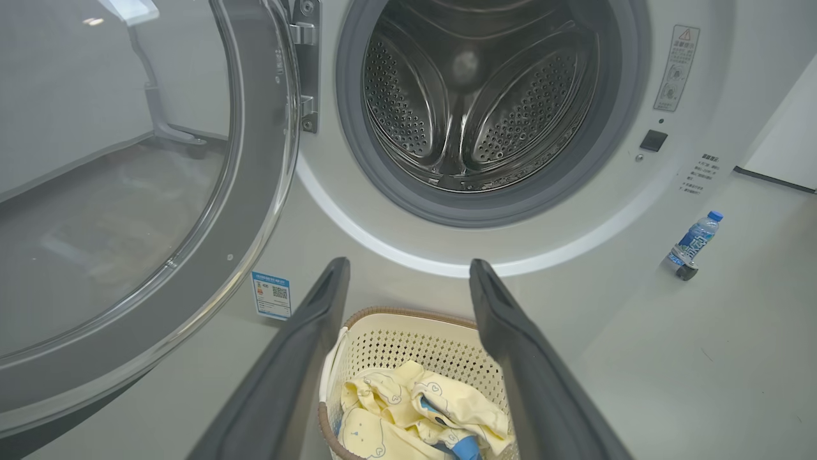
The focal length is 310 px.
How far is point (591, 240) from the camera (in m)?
0.413
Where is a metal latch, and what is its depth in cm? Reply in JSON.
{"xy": [304, 27], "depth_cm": 31.5}
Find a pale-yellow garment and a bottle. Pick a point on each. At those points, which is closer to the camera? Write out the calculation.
Pale-yellow garment: pixel (387, 391), depth ≈ 47.6 cm
Bottle: pixel (699, 235), depth ≈ 101.9 cm
Depths: 47.6 < 101.9
Closer: pale-yellow garment
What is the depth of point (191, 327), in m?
0.195
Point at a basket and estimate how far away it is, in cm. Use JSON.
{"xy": [387, 336], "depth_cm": 52.3}
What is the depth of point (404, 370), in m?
0.535
